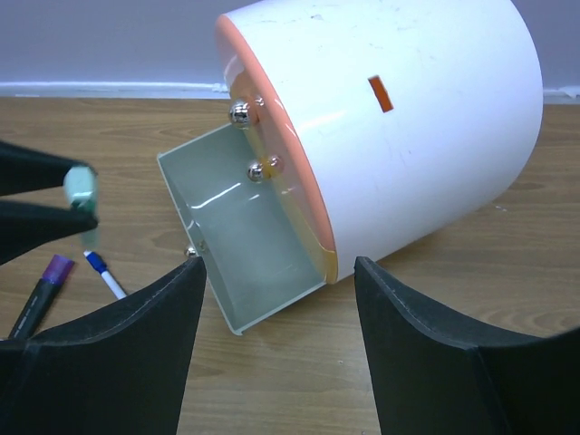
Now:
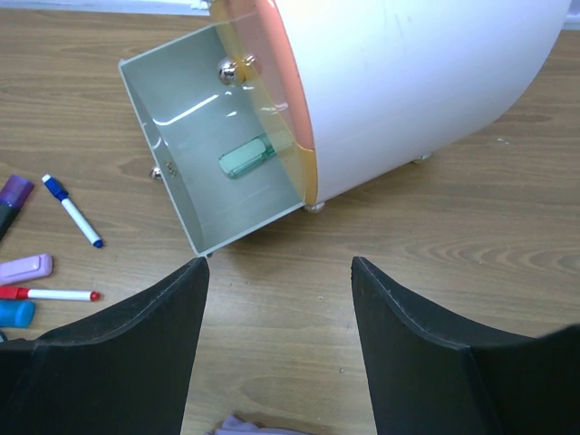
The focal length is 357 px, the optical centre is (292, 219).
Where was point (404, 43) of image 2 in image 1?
[407, 169]
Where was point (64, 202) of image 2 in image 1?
[104, 274]
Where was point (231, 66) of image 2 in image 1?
[258, 167]
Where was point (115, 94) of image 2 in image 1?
[147, 172]
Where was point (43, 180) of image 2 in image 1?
[84, 255]
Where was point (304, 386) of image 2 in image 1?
out of view
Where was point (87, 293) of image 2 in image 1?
hidden
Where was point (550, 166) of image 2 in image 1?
[546, 231]
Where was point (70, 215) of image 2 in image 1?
[108, 286]
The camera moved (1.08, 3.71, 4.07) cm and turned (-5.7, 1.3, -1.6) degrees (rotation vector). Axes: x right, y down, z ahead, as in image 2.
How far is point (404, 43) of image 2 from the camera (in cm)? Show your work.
In image 1: (407, 169)
Lens distortion: small
With the camera's turn undone = (407, 169) rotated by (5.7, -1.3, 1.6) degrees = (402, 136)
Disparity in y = 136 - 43 = 93 px
Pixels from centre = 136 - 219 = -83 px
Depth = (focal length * move down - pixels from centre * move ahead) / disparity = (357 * 3.71 - (-83) * 4.07) / 93 = (1324.47 - (-337.81)) / 93 = 1662.28 / 93 = 17.9 cm
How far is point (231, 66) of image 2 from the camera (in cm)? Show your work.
In image 1: (258, 167)
Lens distortion: small
With the camera's turn undone = (258, 167) rotated by (5.7, -1.3, 1.6) degrees = (251, 129)
Disparity in y = 129 - 66 = 63 px
Pixels from centre = 129 - 219 = -90 px
Depth = (focal length * move down - pixels from centre * move ahead) / disparity = (357 * 3.71 - (-90) * 4.07) / 63 = (1324.47 - (-366.3)) / 63 = 1690.77 / 63 = 26.8 cm
